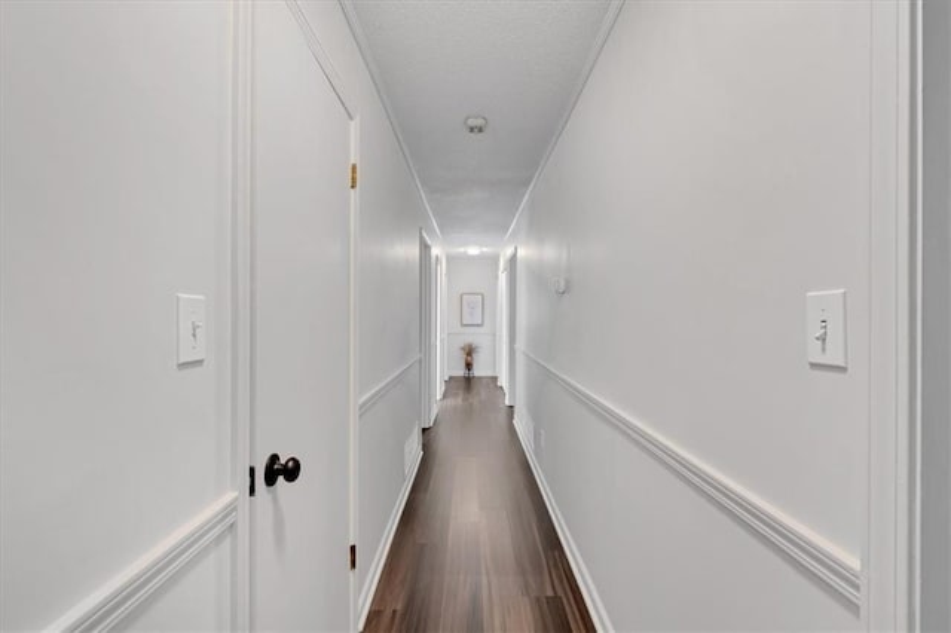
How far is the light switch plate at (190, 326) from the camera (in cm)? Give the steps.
Opposite edges: (190, 294), (190, 364)
Physical span ≈ 11.9 cm
Span in pixels = 364 - 294 = 70 px
Focal length ≈ 460 px
Distance = focal length * physical span / span in pixels = 460 * 11.9 / 70 = 78.2 cm
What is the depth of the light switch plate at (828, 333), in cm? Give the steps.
Opposite edges: (825, 290), (827, 367)
Physical span ≈ 11.4 cm
Span in pixels = sqrt((827 - 825)^2 + (367 - 290)^2) = 77 px
Distance = focal length * physical span / span in pixels = 460 * 11.4 / 77 = 68.1 cm
